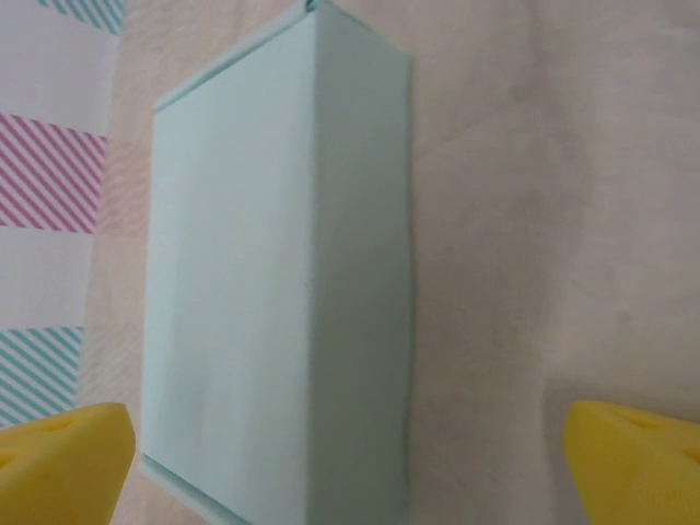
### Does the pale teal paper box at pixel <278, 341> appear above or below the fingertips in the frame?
above

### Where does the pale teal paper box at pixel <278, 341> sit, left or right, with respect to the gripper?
left

